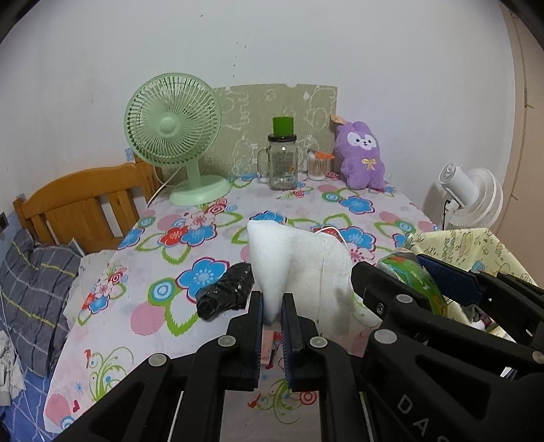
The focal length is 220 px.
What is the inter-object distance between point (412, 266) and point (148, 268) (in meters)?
0.38

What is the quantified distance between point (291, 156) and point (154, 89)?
0.36m

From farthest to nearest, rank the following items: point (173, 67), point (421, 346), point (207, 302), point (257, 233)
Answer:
point (173, 67)
point (207, 302)
point (257, 233)
point (421, 346)

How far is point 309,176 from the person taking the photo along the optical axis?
649mm

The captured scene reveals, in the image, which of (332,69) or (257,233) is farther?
(332,69)

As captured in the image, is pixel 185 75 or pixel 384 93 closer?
pixel 185 75

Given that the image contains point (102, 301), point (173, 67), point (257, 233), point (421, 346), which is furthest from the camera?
point (173, 67)

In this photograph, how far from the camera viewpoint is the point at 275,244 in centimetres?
13.6

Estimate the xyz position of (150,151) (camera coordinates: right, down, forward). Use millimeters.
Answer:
(-260, -156, 418)

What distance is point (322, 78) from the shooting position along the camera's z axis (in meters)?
0.56

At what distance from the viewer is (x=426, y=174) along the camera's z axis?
0.73 meters

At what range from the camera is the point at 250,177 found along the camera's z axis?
0.67 m

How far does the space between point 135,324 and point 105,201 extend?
0.65 metres

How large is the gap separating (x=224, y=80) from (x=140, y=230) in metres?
0.47

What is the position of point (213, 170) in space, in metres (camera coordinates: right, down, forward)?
(-0.186, -0.163, 0.684)

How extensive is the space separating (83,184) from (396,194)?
3.439ft

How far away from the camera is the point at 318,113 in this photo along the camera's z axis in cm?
61.7

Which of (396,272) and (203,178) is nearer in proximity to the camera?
(396,272)

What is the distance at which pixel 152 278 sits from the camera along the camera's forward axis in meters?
0.32

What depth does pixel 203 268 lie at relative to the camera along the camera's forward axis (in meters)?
0.34

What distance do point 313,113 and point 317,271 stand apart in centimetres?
60.8

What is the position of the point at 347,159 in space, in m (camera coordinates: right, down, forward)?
(0.209, -0.175, 0.586)

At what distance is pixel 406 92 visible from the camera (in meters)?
0.57
